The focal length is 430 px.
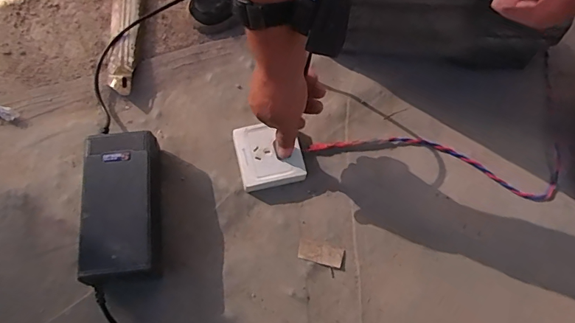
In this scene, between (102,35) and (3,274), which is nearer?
(3,274)

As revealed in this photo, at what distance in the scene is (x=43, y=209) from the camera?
55.2 centimetres

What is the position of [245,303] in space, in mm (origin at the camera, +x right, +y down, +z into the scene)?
(-52, 176, 530)

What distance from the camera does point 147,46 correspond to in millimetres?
655

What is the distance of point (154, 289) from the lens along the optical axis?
524 mm

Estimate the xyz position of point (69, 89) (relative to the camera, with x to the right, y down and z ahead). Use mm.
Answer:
(-319, -105, 628)

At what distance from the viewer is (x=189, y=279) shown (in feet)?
1.755

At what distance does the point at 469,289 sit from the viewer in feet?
1.792

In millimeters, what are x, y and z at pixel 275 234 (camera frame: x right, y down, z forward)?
(-16, 96, 562)

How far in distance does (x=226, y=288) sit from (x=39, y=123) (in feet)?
1.156

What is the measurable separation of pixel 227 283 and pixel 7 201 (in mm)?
301

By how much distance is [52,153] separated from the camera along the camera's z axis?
58.5 cm

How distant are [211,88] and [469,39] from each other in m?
0.366

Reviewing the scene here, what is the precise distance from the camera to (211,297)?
1.735 feet

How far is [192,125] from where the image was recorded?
1.995 feet

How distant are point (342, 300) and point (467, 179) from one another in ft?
0.802

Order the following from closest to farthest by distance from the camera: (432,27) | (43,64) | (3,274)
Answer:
(3,274) < (432,27) < (43,64)

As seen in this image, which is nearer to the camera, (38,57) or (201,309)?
(201,309)

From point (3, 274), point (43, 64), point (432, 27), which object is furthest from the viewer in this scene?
point (43, 64)

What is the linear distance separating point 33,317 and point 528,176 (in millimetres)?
667

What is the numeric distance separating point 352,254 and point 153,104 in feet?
1.143

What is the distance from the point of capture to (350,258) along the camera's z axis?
558 millimetres

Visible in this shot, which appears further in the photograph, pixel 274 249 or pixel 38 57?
pixel 38 57
